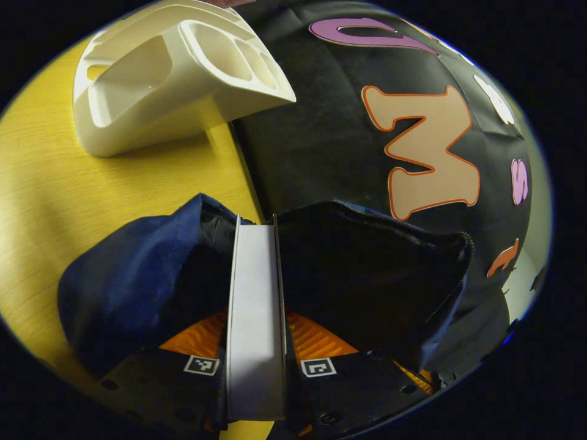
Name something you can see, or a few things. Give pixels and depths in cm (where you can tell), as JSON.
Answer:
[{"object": "book", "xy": [254, 305], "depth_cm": 10.9}, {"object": "worktop", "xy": [34, 184]}]

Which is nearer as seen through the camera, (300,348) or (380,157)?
(300,348)

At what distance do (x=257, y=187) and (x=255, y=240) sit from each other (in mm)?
336

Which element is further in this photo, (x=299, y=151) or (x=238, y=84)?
(x=299, y=151)

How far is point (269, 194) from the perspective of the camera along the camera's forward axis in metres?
0.462

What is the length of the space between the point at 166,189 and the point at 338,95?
388 mm

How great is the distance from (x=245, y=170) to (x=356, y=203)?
0.274m

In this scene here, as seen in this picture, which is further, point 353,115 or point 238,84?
point 353,115

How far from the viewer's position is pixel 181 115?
0.113 metres

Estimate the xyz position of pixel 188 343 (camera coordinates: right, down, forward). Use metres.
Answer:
(-0.052, 0.076, 0.073)

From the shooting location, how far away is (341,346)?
8.2 centimetres

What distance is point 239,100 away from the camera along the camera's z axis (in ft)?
0.450

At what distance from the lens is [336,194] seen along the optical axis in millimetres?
429

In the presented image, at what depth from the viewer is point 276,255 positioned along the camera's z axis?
0.464 ft

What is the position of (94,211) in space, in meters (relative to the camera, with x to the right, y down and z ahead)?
(-0.150, -0.009, 0.091)

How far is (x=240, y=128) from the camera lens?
40.6 cm

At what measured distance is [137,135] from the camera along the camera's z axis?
0.332 ft
